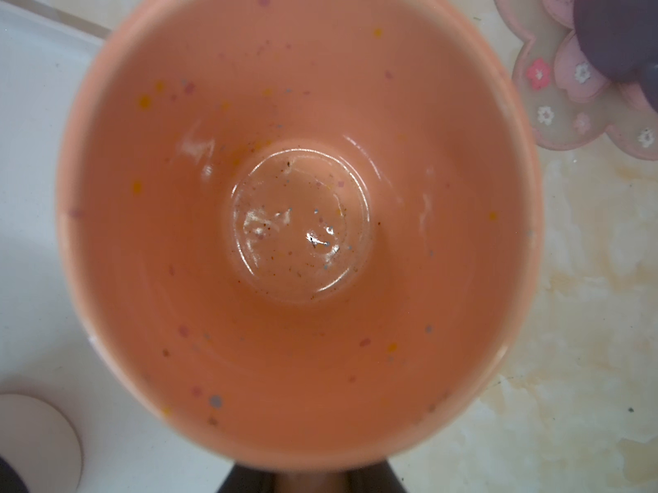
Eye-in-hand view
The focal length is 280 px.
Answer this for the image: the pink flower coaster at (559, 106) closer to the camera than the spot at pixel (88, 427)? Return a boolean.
False
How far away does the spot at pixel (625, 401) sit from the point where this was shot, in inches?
Approximately 7.5 inches.
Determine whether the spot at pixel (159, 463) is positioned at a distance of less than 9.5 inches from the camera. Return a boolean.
True
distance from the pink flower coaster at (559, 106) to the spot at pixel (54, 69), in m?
They're about 0.271 meters apart.
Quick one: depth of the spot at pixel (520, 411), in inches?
Its depth is about 7.0 inches.
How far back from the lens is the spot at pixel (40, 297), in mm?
It's about 125 millimeters away.
